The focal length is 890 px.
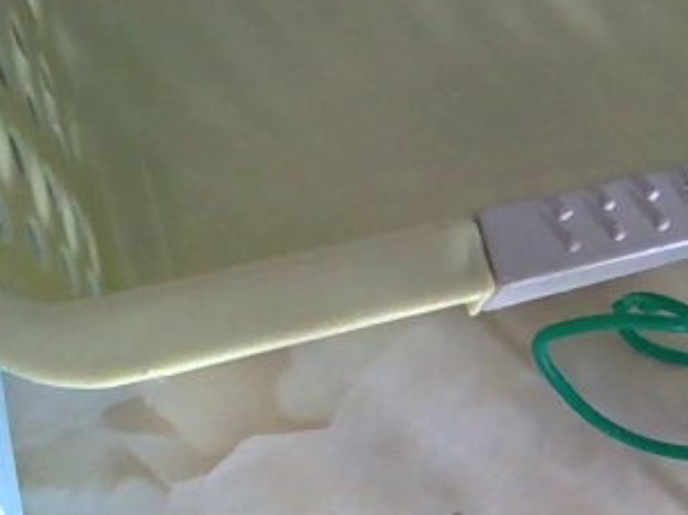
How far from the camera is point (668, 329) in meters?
0.195

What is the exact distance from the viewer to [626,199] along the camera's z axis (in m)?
0.113

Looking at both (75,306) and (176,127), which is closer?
(75,306)

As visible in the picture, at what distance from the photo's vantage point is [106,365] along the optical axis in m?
0.104

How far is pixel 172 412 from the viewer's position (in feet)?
0.609

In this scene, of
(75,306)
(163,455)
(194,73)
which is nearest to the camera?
(75,306)

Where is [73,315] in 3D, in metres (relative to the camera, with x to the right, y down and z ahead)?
(-0.031, 0.007, 0.106)

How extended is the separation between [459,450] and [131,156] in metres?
0.095

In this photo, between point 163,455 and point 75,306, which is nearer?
point 75,306

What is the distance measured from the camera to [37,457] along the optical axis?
182 millimetres

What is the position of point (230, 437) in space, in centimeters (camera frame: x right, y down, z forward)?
(-2.3, 3.7, 18.5)

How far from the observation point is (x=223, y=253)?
192 millimetres

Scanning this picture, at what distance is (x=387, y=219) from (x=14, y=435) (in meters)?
0.089

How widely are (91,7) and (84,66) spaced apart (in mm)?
14

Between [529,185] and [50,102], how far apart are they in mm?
102

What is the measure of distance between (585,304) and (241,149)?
84 millimetres

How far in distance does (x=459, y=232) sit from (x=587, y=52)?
0.387ft

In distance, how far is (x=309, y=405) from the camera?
187mm

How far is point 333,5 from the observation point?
210 millimetres

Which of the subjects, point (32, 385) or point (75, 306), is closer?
point (75, 306)

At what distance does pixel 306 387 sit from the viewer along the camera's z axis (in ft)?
0.617

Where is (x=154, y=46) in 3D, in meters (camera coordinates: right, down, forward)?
(-0.042, -0.047, 0.204)

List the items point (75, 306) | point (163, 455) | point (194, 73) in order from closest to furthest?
1. point (75, 306)
2. point (163, 455)
3. point (194, 73)
